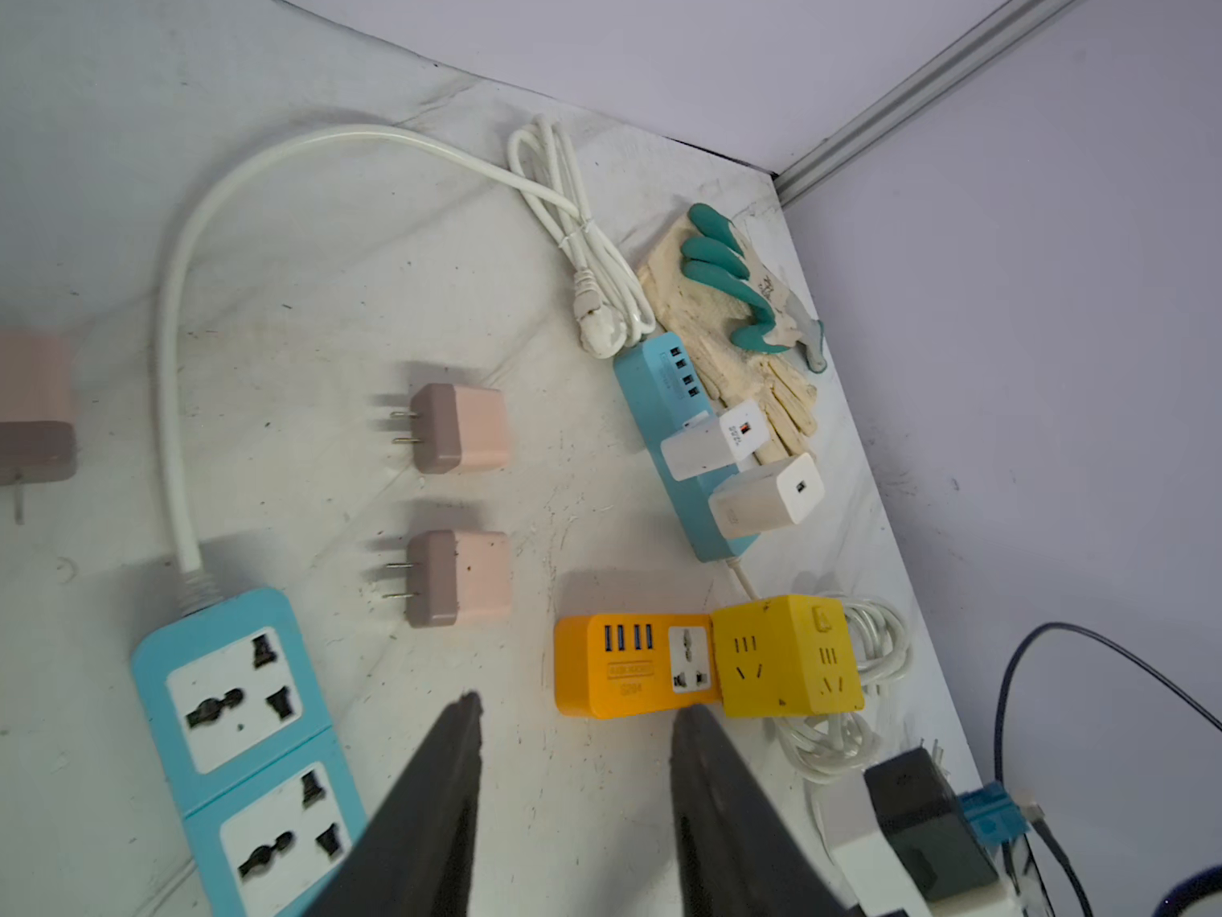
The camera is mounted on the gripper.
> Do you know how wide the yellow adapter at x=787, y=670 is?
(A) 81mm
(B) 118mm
(A) 81mm
